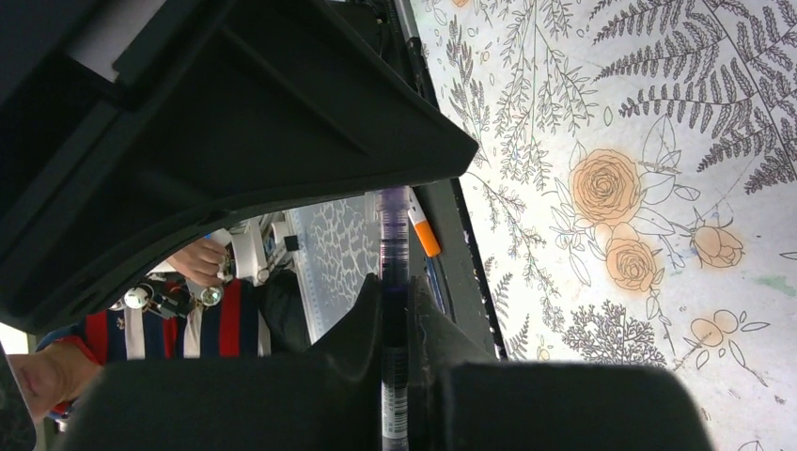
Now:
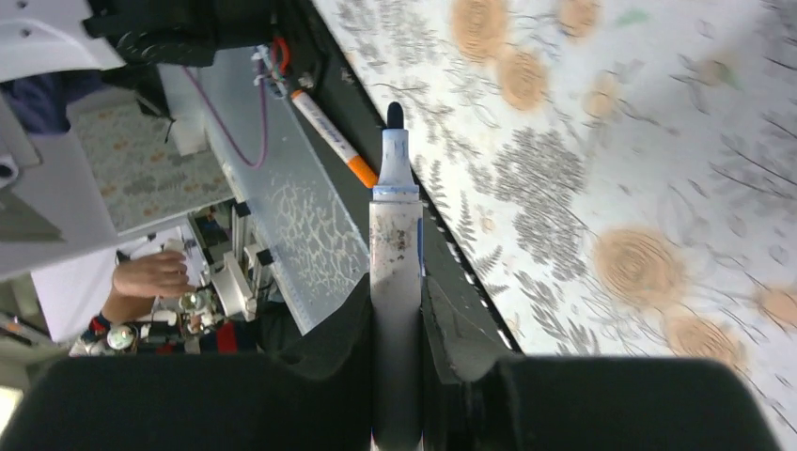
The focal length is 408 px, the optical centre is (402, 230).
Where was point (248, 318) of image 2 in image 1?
[256, 284]
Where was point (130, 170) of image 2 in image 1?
hidden
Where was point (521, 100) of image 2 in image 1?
[622, 277]
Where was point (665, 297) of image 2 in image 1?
out of view
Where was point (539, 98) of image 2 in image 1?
[644, 288]
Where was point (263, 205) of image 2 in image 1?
hidden
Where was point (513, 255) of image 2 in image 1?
hidden
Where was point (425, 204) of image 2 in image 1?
[482, 299]
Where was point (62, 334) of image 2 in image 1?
hidden
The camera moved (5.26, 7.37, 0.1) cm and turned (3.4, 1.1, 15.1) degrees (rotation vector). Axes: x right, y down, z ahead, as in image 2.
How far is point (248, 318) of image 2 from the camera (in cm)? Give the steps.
Match in image 1: (256, 284)
Lens distortion: small
With the camera's turn undone = (256, 284) rotated by (-3.4, -1.1, -15.1) degrees = (268, 347)
Disparity in y = 347 − 318 = 29 px
Pixels from centre = 347 − 230 = 117 px
Depth = (focal length × move down − pixels from centre × move ahead) / disparity = (408 × 7.37 − 117 × 0.1) / 29 = (3006.96 − 11.7) / 29 = 2995.26 / 29 = 103.3 cm
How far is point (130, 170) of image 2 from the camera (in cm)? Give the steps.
Match in image 1: hidden, so can't triangulate
Depth ≈ 204.1 cm
